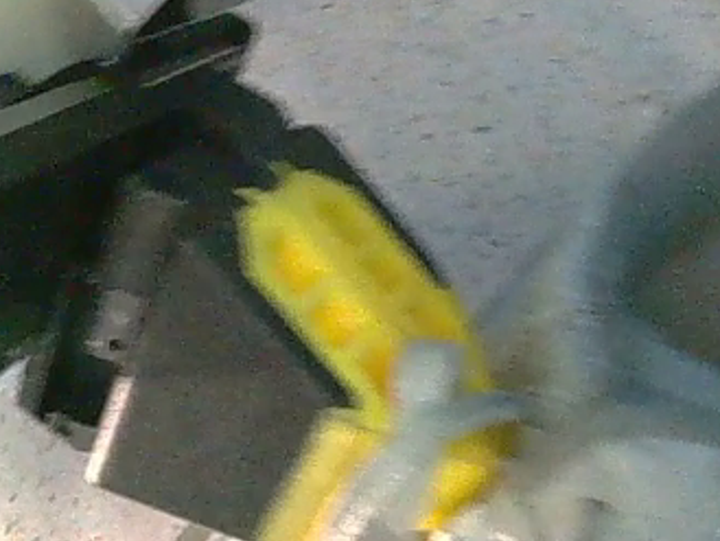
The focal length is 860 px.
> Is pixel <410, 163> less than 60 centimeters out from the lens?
yes
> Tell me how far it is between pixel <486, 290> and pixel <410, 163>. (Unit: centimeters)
5.5 centimeters
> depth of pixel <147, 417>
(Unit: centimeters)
13.7 centimeters
